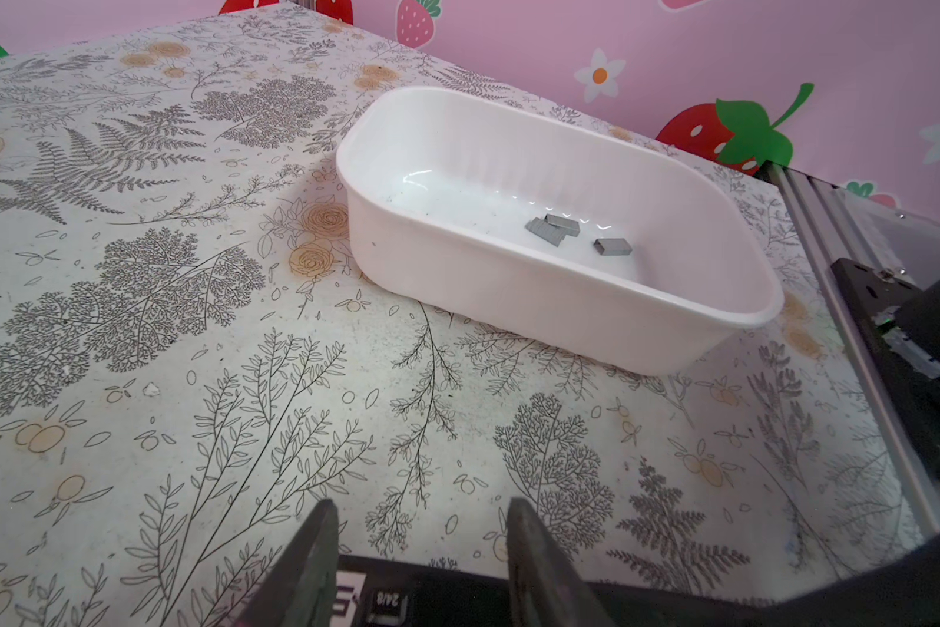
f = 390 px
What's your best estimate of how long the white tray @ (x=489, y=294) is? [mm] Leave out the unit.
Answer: 234
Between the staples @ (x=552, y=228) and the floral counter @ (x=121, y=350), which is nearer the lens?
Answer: floral counter
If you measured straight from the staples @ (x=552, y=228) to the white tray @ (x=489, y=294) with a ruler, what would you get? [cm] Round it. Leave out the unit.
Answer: 13
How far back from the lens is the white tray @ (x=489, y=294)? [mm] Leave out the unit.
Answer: 212
